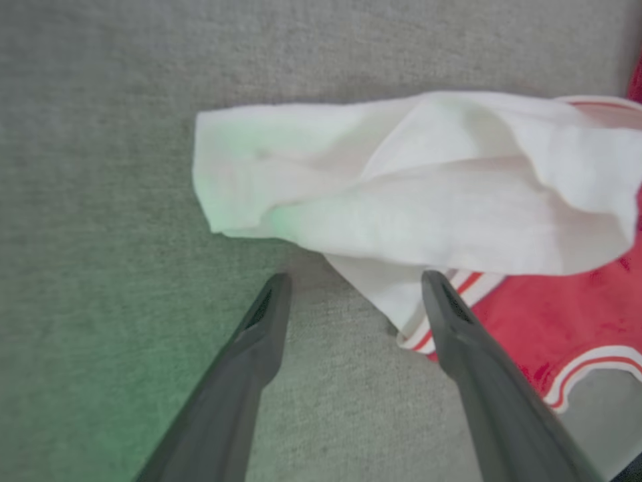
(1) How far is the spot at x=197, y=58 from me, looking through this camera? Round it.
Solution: 10 cm.
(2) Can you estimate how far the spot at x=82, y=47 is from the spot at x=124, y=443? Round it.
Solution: 11 cm.
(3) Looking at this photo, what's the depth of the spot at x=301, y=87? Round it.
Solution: 12 cm.
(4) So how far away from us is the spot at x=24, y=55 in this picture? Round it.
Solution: 9 cm.
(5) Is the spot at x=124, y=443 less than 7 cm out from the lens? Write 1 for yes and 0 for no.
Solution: 0
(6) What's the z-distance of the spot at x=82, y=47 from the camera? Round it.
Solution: 10 cm.
